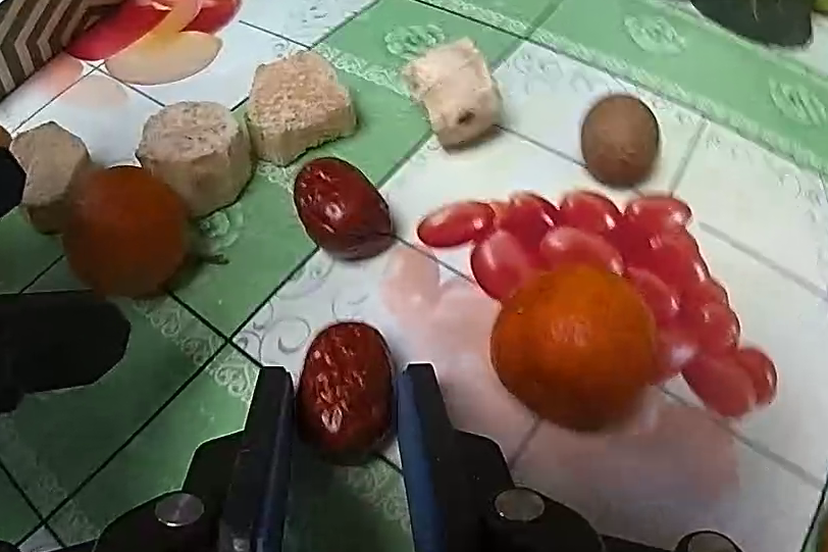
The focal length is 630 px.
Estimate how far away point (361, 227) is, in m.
0.145
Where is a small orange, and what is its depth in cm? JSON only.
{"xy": [126, 224], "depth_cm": 13.8}
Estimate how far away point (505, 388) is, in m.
0.129
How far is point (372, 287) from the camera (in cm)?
14.9
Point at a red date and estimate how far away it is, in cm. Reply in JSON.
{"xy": [342, 408], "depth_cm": 11.4}
